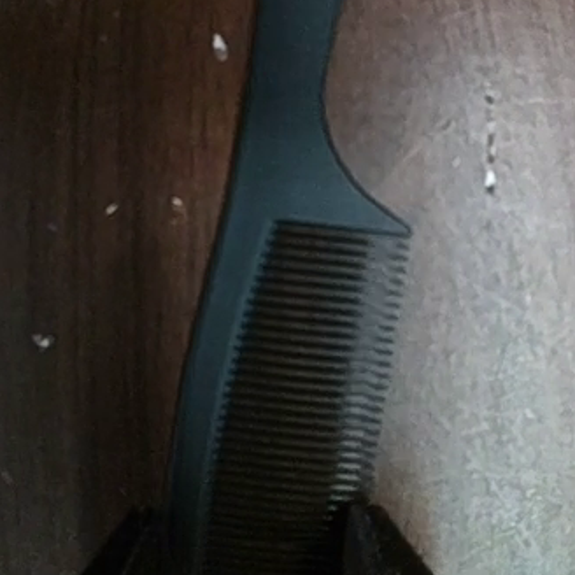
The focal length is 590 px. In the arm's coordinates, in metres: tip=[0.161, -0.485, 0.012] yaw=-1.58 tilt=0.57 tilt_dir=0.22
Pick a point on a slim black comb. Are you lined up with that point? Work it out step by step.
Slim black comb: at (288, 374)
Where the gripper would land: (258, 529)
Error right in the image ≈ 0.005 m
Error up in the image ≈ 0.029 m
Image right, in the arm's axes = (cos(yaw), sin(yaw)) = (cos(-1.58), sin(-1.58)) = (-0.009, -1.000)
Image up, in the arm's axes = (-sin(yaw), cos(yaw)) = (1.000, -0.009)
Move = error right × image right + error up × image up = 0.005 × (-0.009, -1.000) + 0.029 × (1.000, -0.009) = (0.029, -0.005) m
Goal = tip + move = (0.161, -0.485) + (0.029, -0.005) = (0.190, -0.490) m
Distance to move = √(0.029² + (-0.005)²) = 0.029 m
Lined up (within 0.02 m)? 0.029 ≥ 0.02, so no
